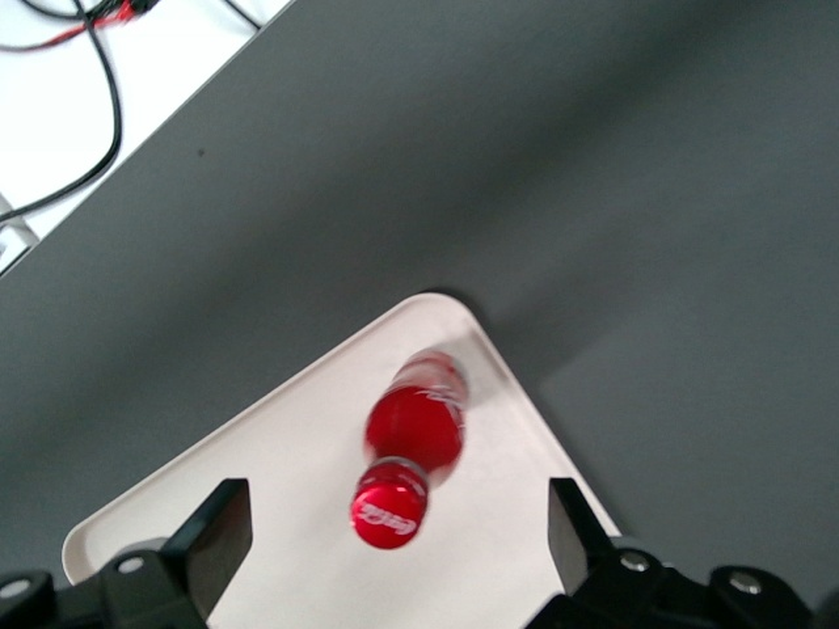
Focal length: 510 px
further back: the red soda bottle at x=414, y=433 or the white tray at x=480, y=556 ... white tray
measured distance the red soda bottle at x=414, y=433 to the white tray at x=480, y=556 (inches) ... 7.2
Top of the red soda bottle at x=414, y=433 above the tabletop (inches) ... 6.5
